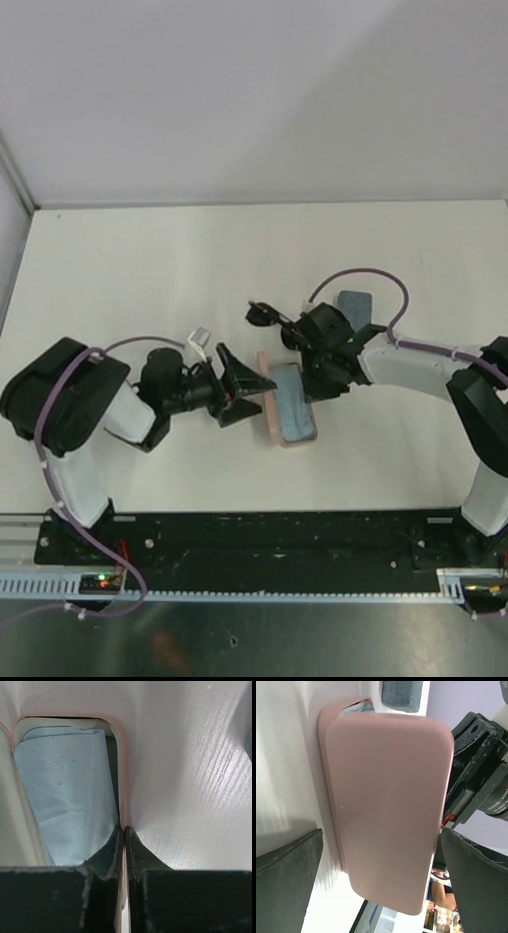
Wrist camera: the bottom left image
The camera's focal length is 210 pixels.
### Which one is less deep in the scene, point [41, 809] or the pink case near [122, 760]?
the pink case near [122, 760]

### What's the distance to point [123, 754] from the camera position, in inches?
5.1 in

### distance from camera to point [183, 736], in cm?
12.1 cm

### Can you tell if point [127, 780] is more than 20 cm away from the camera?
nope

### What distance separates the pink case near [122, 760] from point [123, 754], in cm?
0.3 cm

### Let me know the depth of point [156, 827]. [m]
0.154 m

